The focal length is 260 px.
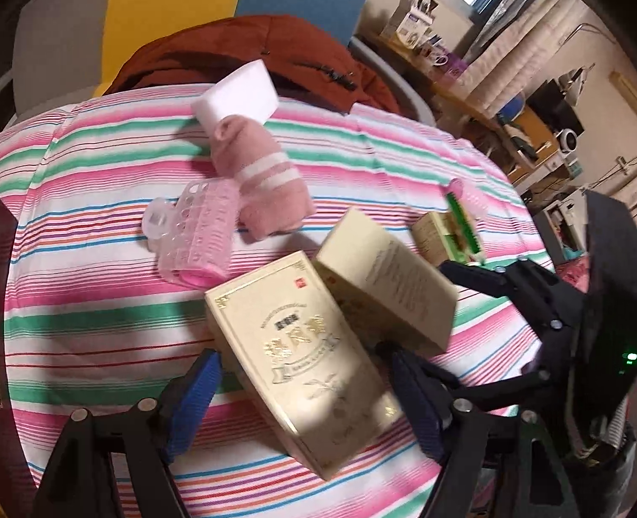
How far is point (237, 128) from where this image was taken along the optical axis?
5.93 inches

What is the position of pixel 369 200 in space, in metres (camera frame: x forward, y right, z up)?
(0.244, 0.050, 0.057)

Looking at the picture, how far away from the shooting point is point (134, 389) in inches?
4.07

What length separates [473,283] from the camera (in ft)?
0.546

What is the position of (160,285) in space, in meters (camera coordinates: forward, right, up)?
(0.137, -0.096, -0.015)

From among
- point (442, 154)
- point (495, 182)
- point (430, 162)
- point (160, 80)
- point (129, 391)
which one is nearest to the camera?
point (129, 391)

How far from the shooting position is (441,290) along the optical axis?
15.4cm

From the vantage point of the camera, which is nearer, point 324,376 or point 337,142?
point 324,376

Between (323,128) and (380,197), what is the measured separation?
0.338 ft

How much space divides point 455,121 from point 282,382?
1318 mm

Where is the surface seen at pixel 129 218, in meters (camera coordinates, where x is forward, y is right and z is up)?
(0.144, -0.130, 0.031)

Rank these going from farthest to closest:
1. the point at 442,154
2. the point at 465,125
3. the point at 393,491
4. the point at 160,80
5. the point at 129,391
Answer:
the point at 465,125 > the point at 442,154 > the point at 160,80 > the point at 393,491 > the point at 129,391

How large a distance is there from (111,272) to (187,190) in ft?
0.236

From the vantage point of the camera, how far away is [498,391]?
93 mm

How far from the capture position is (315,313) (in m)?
0.114

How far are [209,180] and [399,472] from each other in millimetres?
241

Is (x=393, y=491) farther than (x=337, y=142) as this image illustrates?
No

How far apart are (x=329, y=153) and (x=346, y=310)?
17.5cm

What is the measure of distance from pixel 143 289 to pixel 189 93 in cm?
22.9

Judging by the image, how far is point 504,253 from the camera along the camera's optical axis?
0.331 m

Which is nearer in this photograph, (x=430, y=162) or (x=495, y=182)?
(x=430, y=162)

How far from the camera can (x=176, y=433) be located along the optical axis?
6.0cm

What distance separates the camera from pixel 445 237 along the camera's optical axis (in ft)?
0.725
